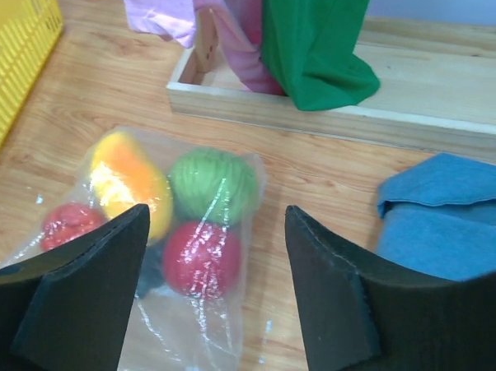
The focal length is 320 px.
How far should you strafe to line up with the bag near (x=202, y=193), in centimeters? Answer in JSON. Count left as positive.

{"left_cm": 2.0}

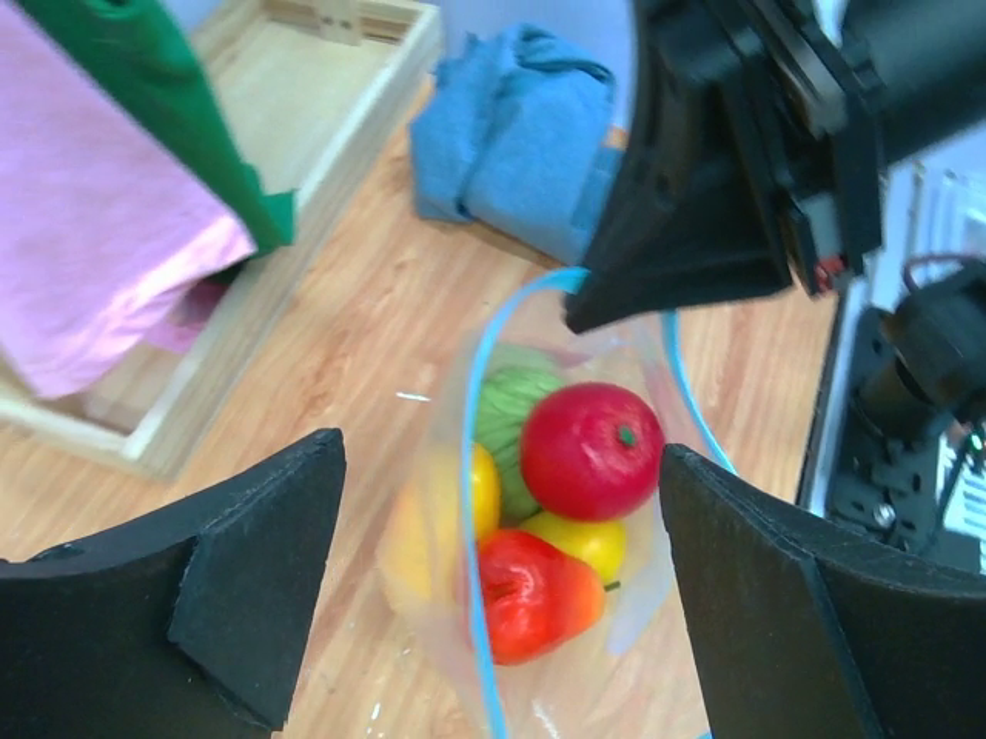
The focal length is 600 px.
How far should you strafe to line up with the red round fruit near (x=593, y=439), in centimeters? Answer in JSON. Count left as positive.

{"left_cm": -4.5}

